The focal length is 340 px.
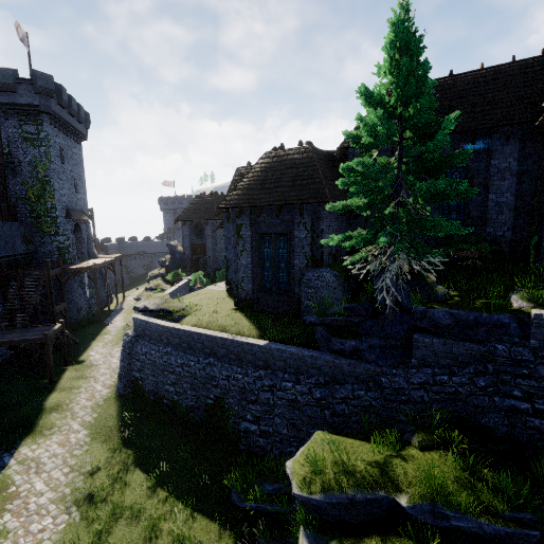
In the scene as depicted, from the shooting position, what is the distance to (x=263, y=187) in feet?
61.2

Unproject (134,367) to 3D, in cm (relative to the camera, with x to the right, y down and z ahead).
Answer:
(-725, 512, 1822)

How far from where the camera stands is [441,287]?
1161 centimetres

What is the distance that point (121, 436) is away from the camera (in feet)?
52.0

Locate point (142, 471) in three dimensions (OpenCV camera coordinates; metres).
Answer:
(-5.19, 8.05, 13.69)

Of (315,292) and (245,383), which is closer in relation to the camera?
(245,383)

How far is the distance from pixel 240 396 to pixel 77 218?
31296mm

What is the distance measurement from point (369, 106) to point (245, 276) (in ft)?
37.1

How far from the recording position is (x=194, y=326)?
18005 millimetres

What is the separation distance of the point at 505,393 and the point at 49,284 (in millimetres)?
30155

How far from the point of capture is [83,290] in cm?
3663

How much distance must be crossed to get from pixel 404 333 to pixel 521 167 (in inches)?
383

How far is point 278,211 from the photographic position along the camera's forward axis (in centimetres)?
1751

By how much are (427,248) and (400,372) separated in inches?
168

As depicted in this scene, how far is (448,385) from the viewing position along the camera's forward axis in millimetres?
9795

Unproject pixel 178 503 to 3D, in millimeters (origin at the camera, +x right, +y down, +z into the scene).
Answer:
(-3313, 8251, 12027)

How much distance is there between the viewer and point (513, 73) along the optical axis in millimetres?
15159

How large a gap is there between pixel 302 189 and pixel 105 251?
2111 inches

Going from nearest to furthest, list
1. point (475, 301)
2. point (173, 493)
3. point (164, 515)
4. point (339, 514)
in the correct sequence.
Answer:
point (339, 514) < point (475, 301) < point (164, 515) < point (173, 493)

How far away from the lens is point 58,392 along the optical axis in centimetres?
2013

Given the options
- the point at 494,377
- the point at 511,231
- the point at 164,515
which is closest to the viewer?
the point at 494,377

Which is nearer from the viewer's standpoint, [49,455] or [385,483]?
[385,483]

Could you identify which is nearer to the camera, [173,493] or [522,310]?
[522,310]
